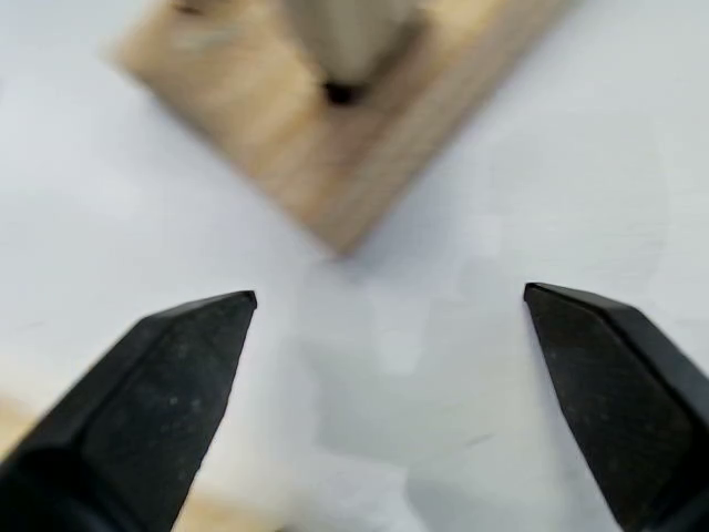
Tell me the distance from the viewpoint to pixel 201,407. Answer in a sentence.
Answer: It's 72 mm away.
Tell me the distance from the viewpoint to pixel 326,442. Answer in a sentence.
Answer: It's 104 mm away.
Tell me the distance from the viewpoint to pixel 534,345. Answer in a sentence.
Answer: It's 99 mm away.
Tell me the distance from the viewpoint to pixel 213,308. Answer in a sentence.
Answer: It's 79 mm away.
Tell me the distance from the viewpoint to pixel 392,285. Answer in a sentence.
Answer: It's 112 mm away.
Tell me the distance from the viewpoint to pixel 672,246. Answer in a sentence.
Answer: It's 99 mm away.
Range to pixel 386,303? Answer in a sentence.
Answer: The camera is 112 mm from pixel 386,303.
